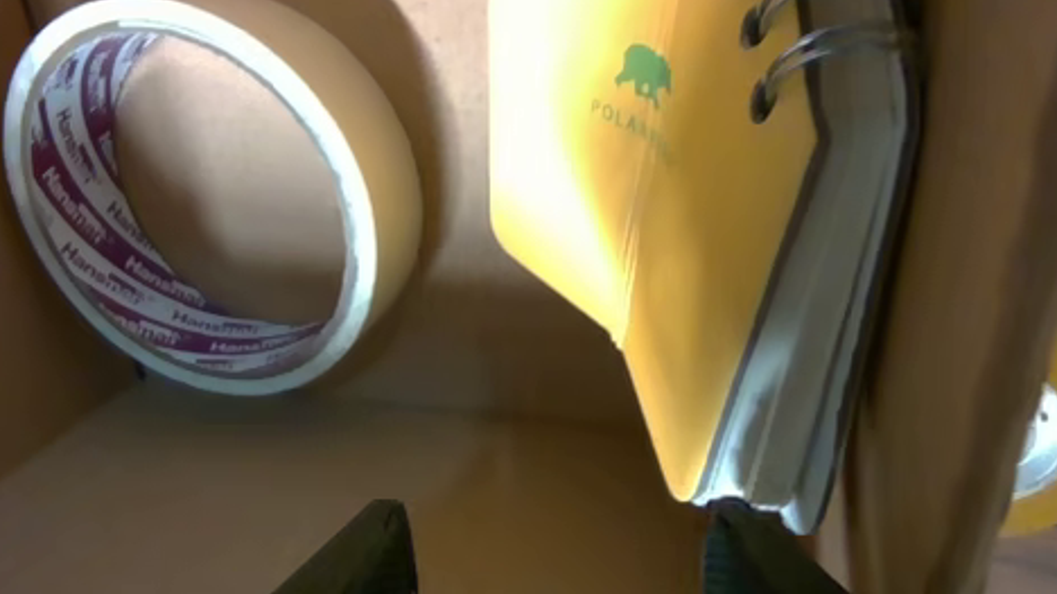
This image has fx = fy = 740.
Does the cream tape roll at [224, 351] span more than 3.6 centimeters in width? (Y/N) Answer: Y
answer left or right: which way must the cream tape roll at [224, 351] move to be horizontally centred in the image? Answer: Right
